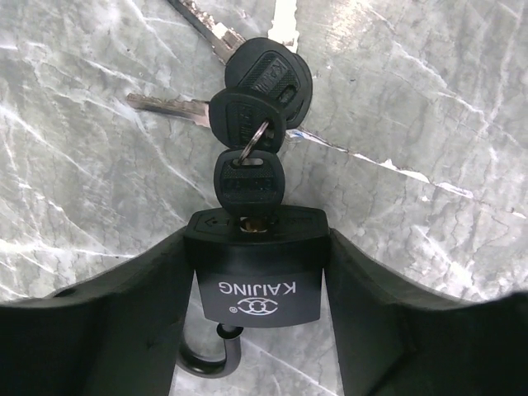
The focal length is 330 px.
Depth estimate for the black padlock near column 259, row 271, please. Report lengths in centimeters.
12.5 centimeters.
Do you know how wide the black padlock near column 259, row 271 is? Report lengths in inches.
2.1 inches.
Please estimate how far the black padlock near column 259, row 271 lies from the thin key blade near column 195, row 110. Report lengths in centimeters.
6.5 centimeters.
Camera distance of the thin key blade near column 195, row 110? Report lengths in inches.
4.7 inches.
